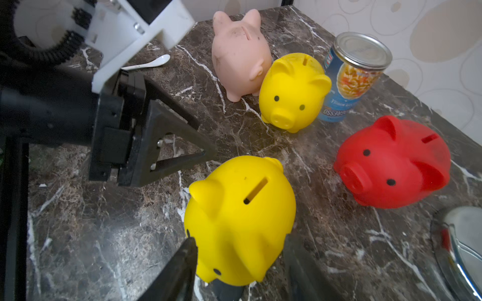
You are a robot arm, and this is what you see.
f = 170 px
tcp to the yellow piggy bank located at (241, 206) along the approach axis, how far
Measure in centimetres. 3.5 centimetres
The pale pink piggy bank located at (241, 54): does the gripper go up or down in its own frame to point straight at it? up
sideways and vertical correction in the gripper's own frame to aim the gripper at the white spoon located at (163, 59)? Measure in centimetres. left 16.5 centimetres, up 8.9 centimetres
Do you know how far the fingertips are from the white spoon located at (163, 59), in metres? 0.382 metres
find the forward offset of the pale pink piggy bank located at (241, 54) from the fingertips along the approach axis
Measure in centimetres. 22.8 centimetres
